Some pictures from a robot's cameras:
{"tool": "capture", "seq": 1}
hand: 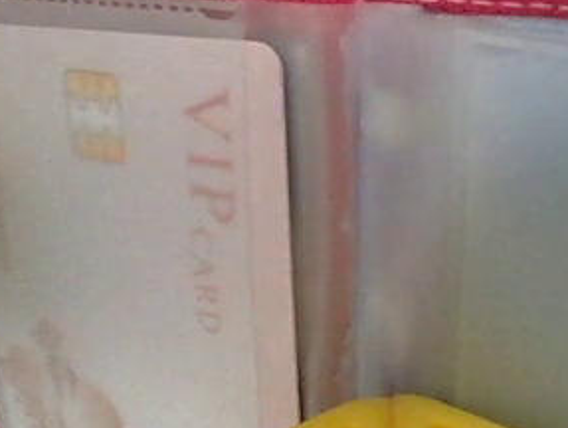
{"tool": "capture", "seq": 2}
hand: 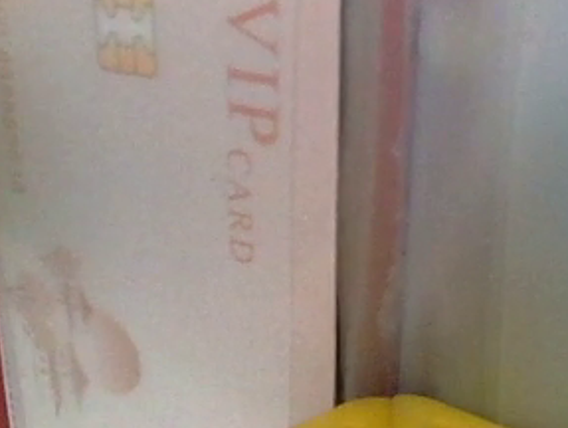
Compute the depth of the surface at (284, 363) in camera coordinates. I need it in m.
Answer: around 0.099 m
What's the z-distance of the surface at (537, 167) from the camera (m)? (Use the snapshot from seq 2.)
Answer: around 0.073 m
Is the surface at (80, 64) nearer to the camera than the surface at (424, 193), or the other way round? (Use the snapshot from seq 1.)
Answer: the surface at (424, 193)
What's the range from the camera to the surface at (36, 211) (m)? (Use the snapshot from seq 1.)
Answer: around 0.116 m
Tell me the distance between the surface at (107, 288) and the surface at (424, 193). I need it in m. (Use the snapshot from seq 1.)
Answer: around 0.051 m
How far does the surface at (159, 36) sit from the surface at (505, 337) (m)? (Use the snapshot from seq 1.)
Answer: around 0.054 m
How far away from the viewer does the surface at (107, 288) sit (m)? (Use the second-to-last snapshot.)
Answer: around 0.114 m
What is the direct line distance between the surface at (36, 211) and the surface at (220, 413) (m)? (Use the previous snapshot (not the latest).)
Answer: around 0.039 m
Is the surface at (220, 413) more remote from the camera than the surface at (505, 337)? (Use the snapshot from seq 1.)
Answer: yes
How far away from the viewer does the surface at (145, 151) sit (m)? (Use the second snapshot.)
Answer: around 0.099 m
